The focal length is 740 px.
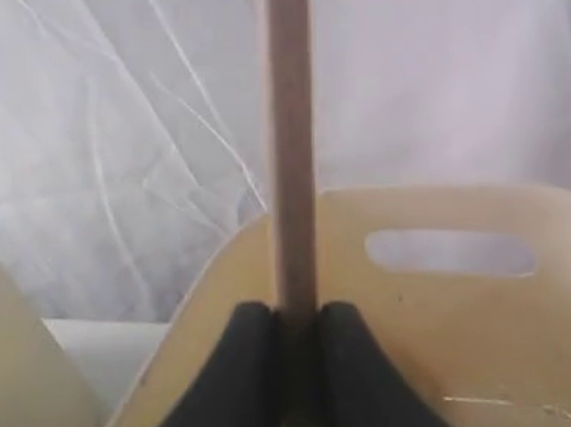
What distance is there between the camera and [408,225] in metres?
0.316

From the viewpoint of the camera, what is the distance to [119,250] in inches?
22.51

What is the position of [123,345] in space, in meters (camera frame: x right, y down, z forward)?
(-0.113, 0.092, 0.525)

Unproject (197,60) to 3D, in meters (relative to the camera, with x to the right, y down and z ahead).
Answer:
(-0.051, -0.087, 0.417)

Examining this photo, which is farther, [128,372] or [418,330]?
[128,372]

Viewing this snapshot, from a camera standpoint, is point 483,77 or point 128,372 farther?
point 128,372

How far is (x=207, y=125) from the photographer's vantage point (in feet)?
1.476

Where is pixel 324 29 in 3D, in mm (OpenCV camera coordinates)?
(20, -93, 369)

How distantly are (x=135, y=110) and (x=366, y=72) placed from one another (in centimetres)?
15.9

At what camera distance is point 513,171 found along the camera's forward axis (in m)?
0.390

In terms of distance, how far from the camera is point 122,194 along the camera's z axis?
1.713ft

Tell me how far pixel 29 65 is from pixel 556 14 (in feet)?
1.027

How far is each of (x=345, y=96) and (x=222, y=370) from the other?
1.034 ft

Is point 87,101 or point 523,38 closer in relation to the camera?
point 523,38

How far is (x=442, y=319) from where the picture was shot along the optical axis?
356 millimetres

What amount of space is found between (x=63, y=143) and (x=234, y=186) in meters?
0.123

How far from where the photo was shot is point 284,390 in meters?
0.106

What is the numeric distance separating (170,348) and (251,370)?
0.694 feet

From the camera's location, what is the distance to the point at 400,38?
355 millimetres

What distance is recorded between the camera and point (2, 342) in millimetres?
394

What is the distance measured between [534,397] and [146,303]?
0.337 meters
